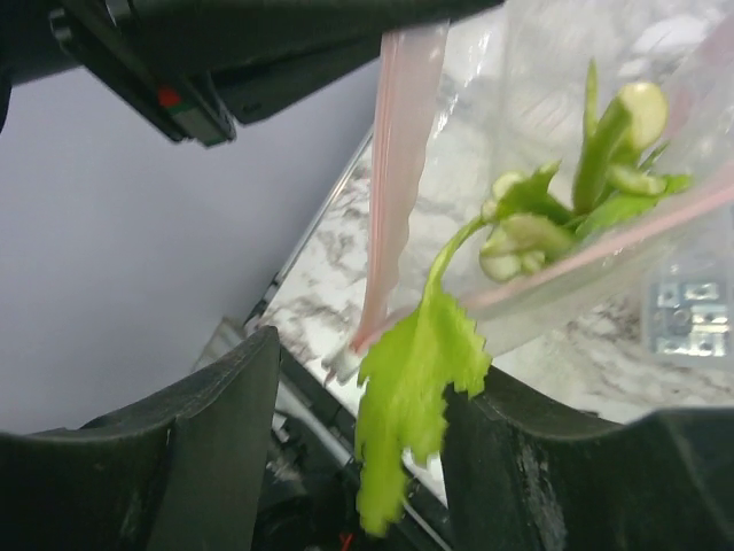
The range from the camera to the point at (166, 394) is 92 millimetres.
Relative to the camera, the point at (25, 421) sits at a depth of 501 millimetres.
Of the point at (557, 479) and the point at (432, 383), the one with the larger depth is the point at (432, 383).
